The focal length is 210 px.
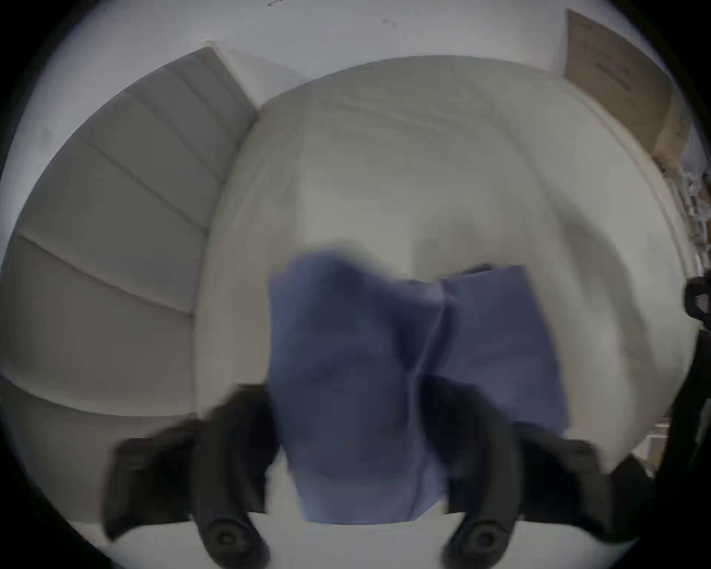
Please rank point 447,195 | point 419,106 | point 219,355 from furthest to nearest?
point 419,106
point 219,355
point 447,195

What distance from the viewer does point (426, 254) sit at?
0.669 ft

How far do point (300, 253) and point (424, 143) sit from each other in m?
0.238

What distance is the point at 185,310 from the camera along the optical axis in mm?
274

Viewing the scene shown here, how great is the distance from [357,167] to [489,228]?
0.631 ft

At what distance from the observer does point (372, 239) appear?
0.743ft

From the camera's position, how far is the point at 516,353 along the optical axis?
0.150 m

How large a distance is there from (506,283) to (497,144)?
0.737 feet

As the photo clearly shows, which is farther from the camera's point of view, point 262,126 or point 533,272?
point 262,126

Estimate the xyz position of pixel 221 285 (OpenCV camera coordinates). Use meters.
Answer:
(-0.207, 0.000, 0.284)

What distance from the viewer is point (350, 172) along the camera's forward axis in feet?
0.888

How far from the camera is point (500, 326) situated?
16.1cm

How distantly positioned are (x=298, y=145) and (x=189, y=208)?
0.238 m

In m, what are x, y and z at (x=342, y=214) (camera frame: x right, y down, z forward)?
(-0.016, -0.087, 0.250)

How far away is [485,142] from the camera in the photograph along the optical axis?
227 mm

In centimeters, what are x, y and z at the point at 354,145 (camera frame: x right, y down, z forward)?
(-0.2, -22.5, 29.1)

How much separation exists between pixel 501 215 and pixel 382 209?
0.140 m

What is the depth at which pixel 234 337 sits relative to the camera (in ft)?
0.822

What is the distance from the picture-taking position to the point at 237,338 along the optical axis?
248 millimetres

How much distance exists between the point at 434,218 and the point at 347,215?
0.337ft

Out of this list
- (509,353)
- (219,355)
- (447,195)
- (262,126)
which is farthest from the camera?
(262,126)

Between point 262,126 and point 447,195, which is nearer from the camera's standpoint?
point 447,195

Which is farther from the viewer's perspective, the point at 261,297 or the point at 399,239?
the point at 261,297
